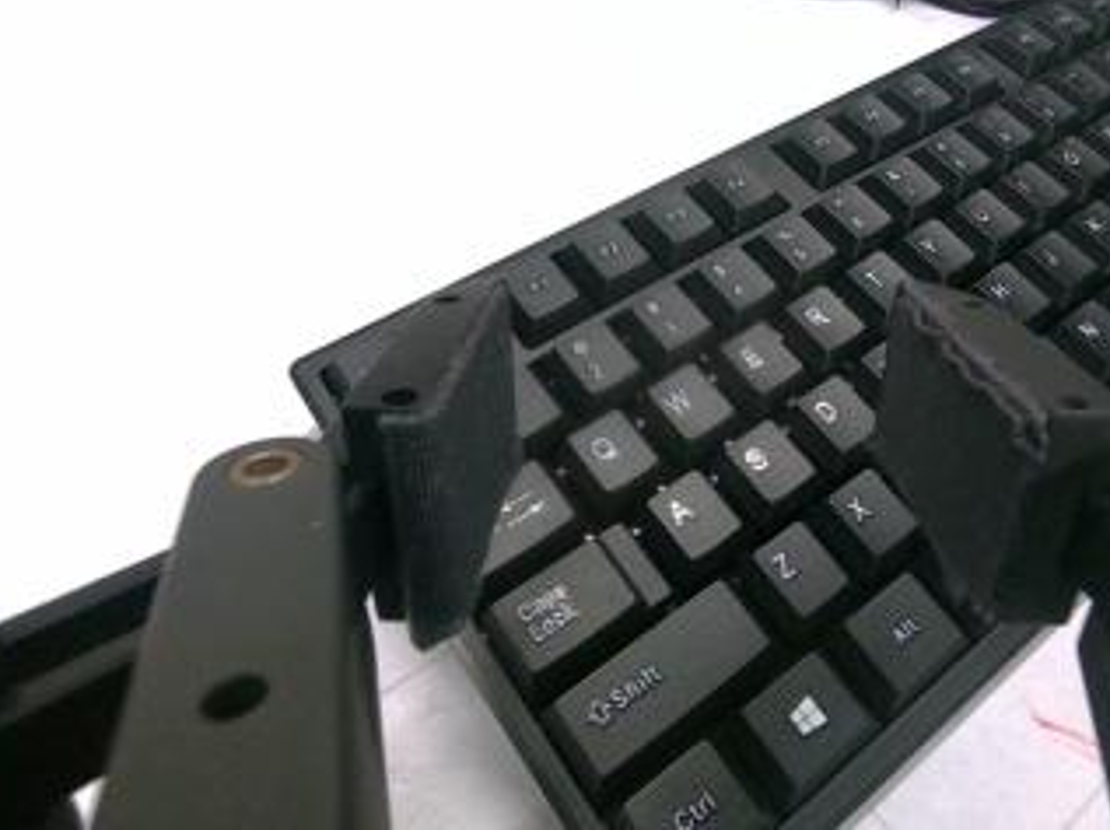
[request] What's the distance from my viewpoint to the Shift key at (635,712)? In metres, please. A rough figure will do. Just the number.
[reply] 0.12
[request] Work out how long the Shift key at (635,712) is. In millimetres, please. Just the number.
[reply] 38
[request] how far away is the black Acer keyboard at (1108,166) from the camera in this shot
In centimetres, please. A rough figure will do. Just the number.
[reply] 20
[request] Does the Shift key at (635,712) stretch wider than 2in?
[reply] Nope.
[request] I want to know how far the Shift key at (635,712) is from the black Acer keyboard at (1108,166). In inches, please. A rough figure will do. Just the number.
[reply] 7
